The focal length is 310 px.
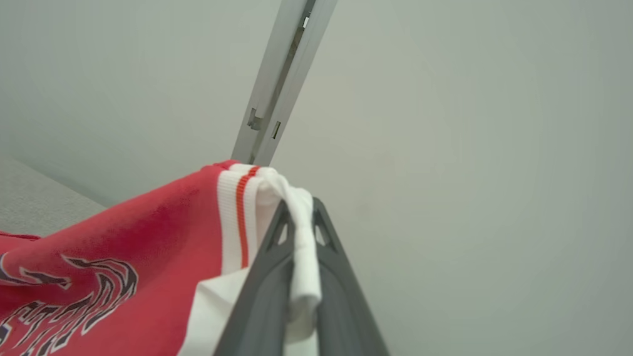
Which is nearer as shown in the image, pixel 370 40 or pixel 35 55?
pixel 370 40

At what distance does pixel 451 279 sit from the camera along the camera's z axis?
0.66 metres

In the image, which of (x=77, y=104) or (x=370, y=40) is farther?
(x=77, y=104)

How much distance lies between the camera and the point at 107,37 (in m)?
0.56

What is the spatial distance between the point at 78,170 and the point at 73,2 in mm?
365

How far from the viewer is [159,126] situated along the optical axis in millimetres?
616

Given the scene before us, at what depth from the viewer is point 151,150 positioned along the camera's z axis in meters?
0.64

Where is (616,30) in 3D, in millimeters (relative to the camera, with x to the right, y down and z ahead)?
(442, -218, 469)

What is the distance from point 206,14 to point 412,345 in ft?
2.71

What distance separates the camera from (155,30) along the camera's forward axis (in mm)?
547

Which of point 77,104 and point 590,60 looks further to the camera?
point 77,104

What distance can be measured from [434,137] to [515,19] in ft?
0.69

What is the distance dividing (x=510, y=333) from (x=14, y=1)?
4.116 feet

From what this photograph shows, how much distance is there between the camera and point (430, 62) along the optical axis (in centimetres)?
51.7

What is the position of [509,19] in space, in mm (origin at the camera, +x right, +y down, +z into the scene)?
(291, -240, 482)

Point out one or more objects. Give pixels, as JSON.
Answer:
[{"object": "sleeve", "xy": [299, 250]}]

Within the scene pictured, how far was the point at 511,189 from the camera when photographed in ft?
1.88

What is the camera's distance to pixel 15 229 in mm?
303
